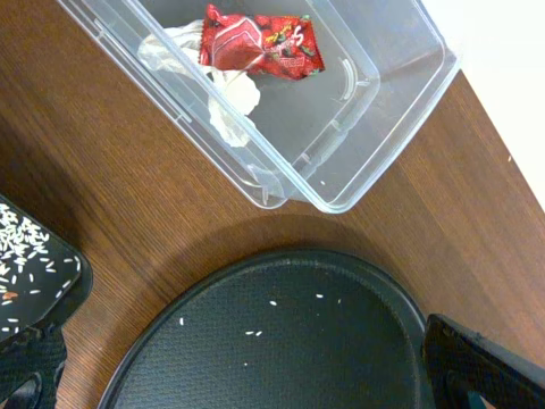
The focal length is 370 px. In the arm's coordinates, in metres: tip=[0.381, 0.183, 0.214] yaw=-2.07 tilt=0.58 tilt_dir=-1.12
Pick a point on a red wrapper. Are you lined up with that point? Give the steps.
Red wrapper: pixel (263, 44)
Going straight down, the gripper lands at: (149, 246)
Error right in the image ≈ 0.087 m
Error up in the image ≈ 0.168 m
Image right, in the arm's axes = (cos(yaw), sin(yaw)) = (cos(-2.07), sin(-2.07)) = (-0.479, -0.878)
Image up, in the arm's axes = (-sin(yaw), cos(yaw)) = (0.878, -0.479)
Move = error right × image right + error up × image up = 0.087 × (-0.479, -0.878) + 0.168 × (0.878, -0.479) = (0.106, -0.157) m
New position = tip + move = (0.381, 0.183) + (0.106, -0.157) = (0.487, 0.026) m
Distance to move = √(0.106² + (-0.157)²) = 0.189 m
Lined up (within 0.02 m)? 0.189 ≥ 0.02, so no
